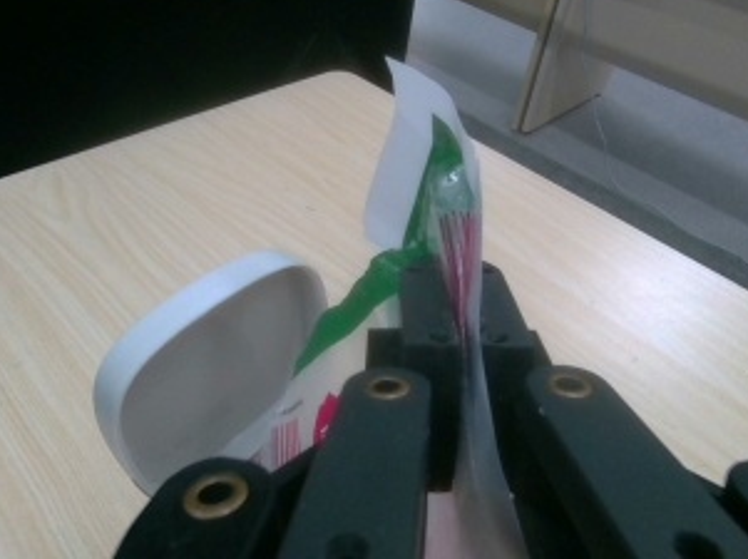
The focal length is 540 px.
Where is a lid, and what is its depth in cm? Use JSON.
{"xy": [195, 371], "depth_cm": 14.8}
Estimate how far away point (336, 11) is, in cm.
122.5
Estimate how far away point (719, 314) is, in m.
0.41
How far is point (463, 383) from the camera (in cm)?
8.1
